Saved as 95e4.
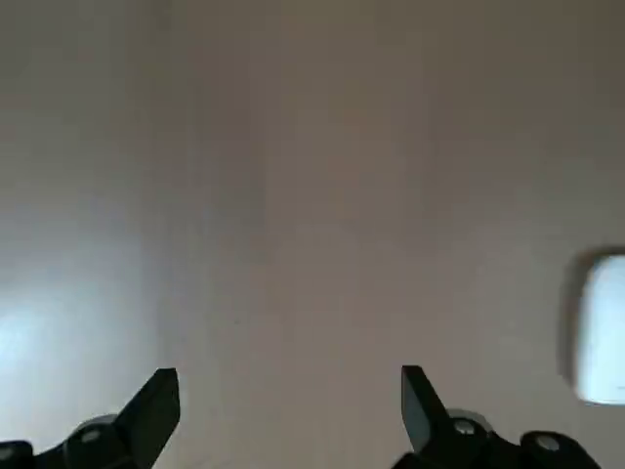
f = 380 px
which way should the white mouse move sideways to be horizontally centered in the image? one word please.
left
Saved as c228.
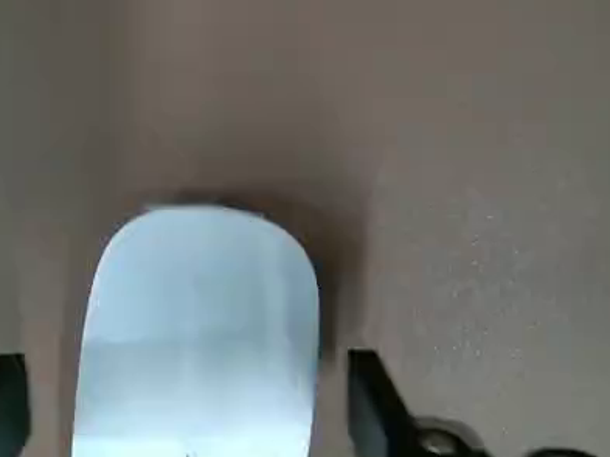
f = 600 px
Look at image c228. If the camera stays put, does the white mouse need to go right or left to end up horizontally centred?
right
